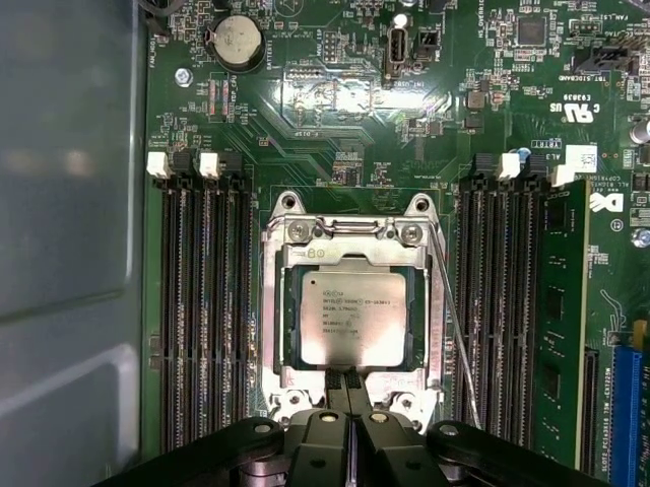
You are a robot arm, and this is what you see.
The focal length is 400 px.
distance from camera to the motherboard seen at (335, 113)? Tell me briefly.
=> Roughly 17 cm.
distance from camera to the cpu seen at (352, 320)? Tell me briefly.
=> Roughly 16 cm.
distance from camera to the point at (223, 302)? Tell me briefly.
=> Roughly 17 cm.
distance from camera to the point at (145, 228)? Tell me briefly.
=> Roughly 17 cm.
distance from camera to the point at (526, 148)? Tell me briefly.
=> Roughly 16 cm.
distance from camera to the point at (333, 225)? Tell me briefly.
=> Roughly 17 cm.
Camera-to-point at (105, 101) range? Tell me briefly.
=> About 15 cm.
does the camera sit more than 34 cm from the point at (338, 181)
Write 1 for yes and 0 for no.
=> 0
